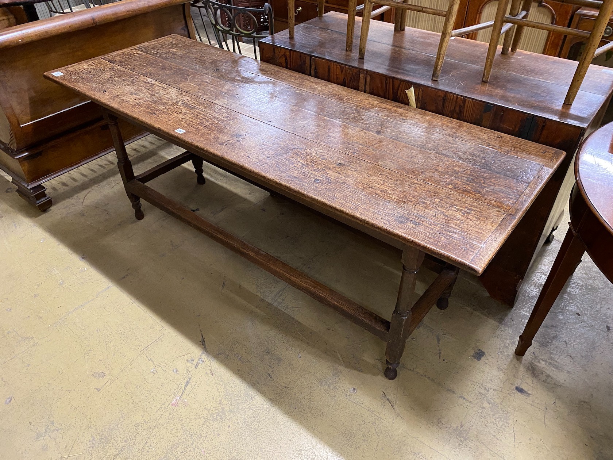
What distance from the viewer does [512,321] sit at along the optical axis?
194cm

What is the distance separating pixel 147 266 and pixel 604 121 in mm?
3403

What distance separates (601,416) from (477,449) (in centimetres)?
50

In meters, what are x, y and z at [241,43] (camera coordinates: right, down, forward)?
(-0.72, -2.06, 4.86)

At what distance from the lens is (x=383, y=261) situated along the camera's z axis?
224 cm

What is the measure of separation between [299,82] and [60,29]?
1264 millimetres

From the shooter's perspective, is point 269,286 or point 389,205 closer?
point 389,205

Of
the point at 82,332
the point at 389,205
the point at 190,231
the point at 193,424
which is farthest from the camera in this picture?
the point at 190,231

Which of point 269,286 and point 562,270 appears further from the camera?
point 269,286

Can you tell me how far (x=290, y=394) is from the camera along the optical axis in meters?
1.67

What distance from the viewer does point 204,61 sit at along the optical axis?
2223 millimetres

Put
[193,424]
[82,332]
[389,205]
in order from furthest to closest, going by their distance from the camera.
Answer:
[82,332], [193,424], [389,205]

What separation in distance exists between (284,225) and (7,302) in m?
1.37

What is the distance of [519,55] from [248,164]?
1.47 meters

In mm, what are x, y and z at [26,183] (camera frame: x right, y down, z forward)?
(-1570, -263, 2463)

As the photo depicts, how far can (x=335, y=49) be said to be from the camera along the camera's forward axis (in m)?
2.16

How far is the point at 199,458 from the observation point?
58.8 inches

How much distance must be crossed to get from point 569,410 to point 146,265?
6.32 ft

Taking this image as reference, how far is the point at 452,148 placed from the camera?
154cm

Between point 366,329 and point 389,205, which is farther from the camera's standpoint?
point 366,329

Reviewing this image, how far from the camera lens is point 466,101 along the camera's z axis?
5.61 ft

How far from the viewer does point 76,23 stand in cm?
227

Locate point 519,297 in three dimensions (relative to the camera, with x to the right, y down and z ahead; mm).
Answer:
(991, 313, 2043)
